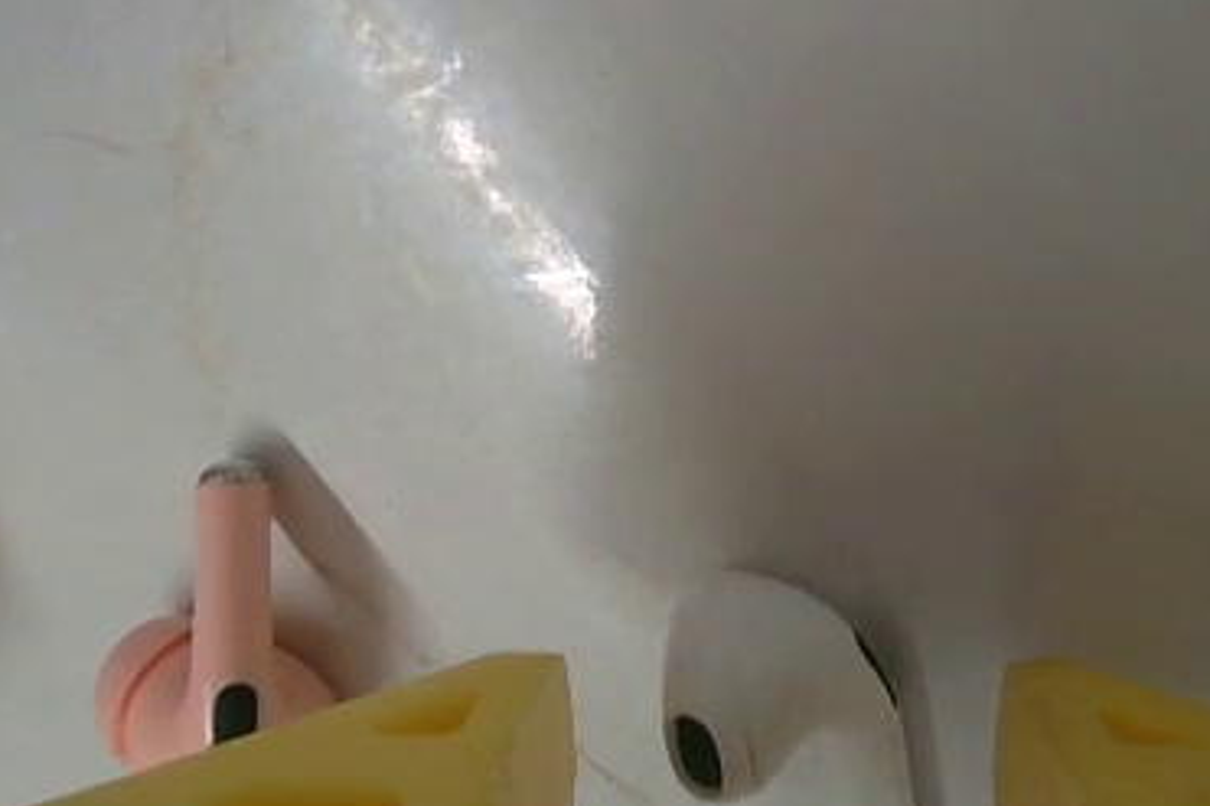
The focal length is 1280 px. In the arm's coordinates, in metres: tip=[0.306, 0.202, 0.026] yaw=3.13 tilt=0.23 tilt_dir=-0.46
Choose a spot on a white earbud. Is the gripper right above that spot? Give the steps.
White earbud: at (781, 732)
Where the gripper would land: (784, 714)
Gap right in the image ~ 0.000 m
Gap up in the image ~ 0.000 m
Image right, in the arm's axes = (cos(yaw), sin(yaw)) = (cos(3.13), sin(3.13)) = (-1.000, 0.012)
Image up, in the arm's axes = (-sin(yaw), cos(yaw)) = (-0.012, -1.000)
Move = gap right * image right + gap up * image up = 0.000 * (-1.000, 0.012) + 0.000 * (-0.012, -1.000) = (0.000, 0.000) m
Target = tip + move = (0.306, 0.202) + (0.000, 0.000) = (0.306, 0.202) m
Length of the move = sqrt(0.000**2 + 0.000**2) = 0.000 m
Lined up (within 0.02 m)? 0.000 < 0.02, so yes
